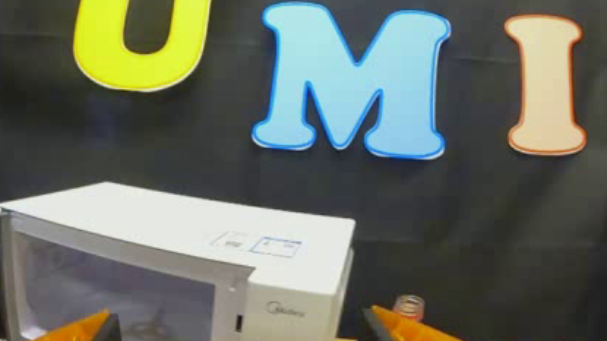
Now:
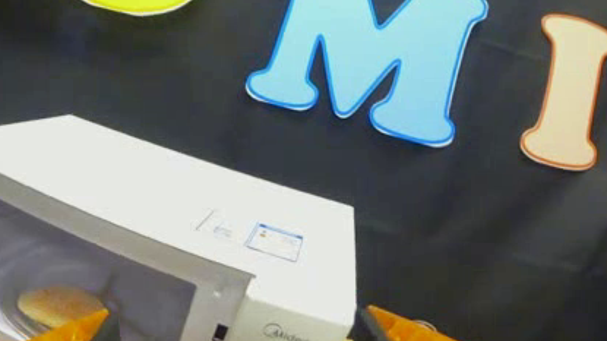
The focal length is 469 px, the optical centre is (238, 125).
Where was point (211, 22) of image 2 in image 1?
[213, 87]
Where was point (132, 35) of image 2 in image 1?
[150, 111]
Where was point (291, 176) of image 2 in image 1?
[303, 205]
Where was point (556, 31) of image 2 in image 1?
[520, 32]
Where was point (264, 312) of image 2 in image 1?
[264, 293]
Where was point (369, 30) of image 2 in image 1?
[349, 67]
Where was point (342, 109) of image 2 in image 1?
[339, 141]
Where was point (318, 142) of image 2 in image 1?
[323, 174]
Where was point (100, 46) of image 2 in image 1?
[124, 125]
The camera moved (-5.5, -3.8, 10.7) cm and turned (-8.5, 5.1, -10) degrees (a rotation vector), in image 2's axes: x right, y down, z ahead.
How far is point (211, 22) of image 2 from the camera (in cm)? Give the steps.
Same point in image 1: (213, 87)
Lens distortion: too large to triangulate
Estimated depth ≈ 76.6 cm
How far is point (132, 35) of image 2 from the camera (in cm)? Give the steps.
Same point in image 1: (150, 111)
Lens distortion: too large to triangulate
Estimated depth ≈ 78.6 cm
